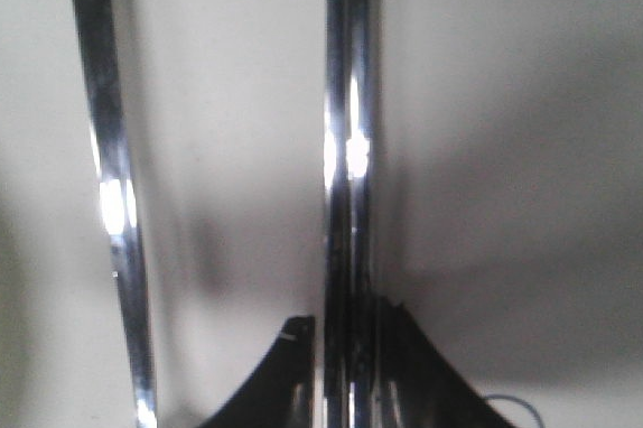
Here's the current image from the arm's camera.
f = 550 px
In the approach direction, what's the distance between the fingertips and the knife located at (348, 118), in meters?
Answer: 0.013
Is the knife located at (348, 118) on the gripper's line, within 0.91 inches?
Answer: nope
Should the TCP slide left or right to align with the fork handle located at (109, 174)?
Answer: left
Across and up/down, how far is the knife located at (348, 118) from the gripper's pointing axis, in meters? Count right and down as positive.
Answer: -0.001, -0.048
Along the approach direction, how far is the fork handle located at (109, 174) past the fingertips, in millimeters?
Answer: 15
